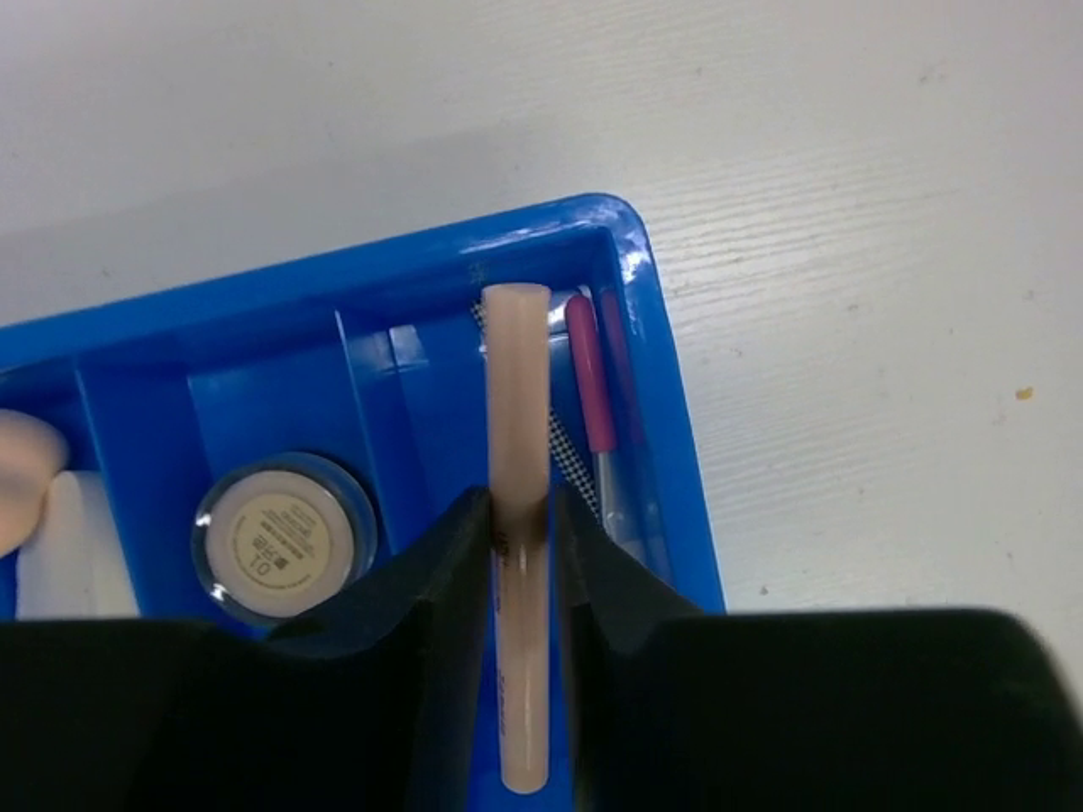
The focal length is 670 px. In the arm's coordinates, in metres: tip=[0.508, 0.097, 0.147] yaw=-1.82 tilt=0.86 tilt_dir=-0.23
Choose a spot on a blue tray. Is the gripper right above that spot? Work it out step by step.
Blue tray: pixel (273, 384)
Spot straight below the gripper: (521, 497)
Gap right in the image ≈ -0.102 m
Gap up in the image ≈ 0.029 m
Image right, in the arm's axes = (cos(yaw), sin(yaw)) = (cos(-1.82), sin(-1.82)) = (-0.247, -0.969)
Image up, in the arm's axes = (-sin(yaw), cos(yaw)) = (0.969, -0.247)
Move = gap right × image right + gap up × image up = -0.102 × (-0.247, -0.969) + 0.029 × (0.969, -0.247) = (0.053, 0.092) m
Target = tip + move = (0.508, 0.097) + (0.053, 0.092) = (0.561, 0.189) m
Length of the move = √(0.053² + 0.092²) = 0.106 m
Lined up (within 0.02 m)? 0.106 ≥ 0.02, so no
